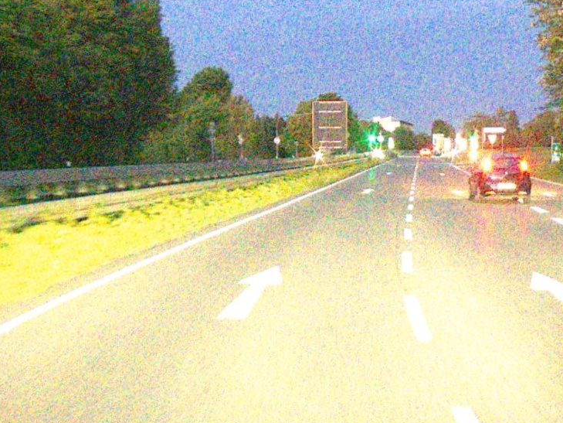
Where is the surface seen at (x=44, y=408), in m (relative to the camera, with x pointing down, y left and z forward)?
(1.10, 1.39, 7.47)

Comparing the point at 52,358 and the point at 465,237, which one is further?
the point at 465,237

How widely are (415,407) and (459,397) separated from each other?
45 centimetres

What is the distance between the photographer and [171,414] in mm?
7325

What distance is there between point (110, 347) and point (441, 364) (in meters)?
2.55

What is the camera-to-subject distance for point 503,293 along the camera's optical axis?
13702 millimetres

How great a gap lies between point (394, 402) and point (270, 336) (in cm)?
271

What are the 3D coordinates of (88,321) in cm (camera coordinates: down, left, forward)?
(91, 170, 1114)

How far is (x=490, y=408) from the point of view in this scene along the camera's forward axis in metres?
7.67

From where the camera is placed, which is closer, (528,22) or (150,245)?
(150,245)

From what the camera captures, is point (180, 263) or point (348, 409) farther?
point (180, 263)

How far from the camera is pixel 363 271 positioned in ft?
52.7

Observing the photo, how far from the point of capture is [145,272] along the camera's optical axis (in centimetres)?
1541

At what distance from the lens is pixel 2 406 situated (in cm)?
752

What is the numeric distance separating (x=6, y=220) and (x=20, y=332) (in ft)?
16.2

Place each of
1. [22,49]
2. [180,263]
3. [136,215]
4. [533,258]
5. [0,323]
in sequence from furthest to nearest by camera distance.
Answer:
[22,49], [136,215], [533,258], [180,263], [0,323]

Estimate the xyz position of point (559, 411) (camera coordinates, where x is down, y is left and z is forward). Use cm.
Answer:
(114, -168, 751)

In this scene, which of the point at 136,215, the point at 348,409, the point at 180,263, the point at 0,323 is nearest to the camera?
the point at 348,409

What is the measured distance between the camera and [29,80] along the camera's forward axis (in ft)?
195

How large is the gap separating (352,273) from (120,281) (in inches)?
121

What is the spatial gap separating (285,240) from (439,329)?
1005 cm

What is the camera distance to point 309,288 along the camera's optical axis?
45.8 ft

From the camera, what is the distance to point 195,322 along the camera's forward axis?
36.9 feet
